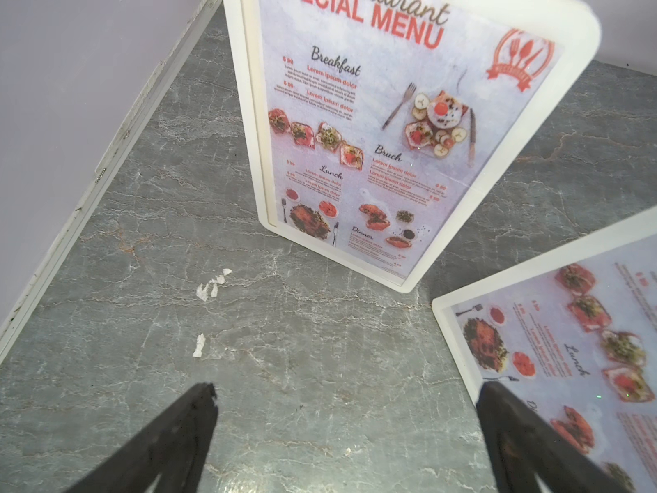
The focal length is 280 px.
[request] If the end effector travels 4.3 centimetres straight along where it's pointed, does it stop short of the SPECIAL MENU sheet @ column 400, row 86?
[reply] yes
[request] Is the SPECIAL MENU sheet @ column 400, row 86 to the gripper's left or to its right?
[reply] right
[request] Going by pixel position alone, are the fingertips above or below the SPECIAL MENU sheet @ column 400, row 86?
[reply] below
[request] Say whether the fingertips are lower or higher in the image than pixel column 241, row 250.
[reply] lower
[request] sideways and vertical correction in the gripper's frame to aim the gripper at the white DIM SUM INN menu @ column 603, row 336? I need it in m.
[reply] 0.145 to the right, 0.023 down
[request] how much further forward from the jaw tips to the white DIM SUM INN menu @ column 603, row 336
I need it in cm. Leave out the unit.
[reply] 5.1
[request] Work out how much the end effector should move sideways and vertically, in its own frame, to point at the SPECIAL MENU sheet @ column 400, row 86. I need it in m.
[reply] 0.031 to the right, 0.091 up
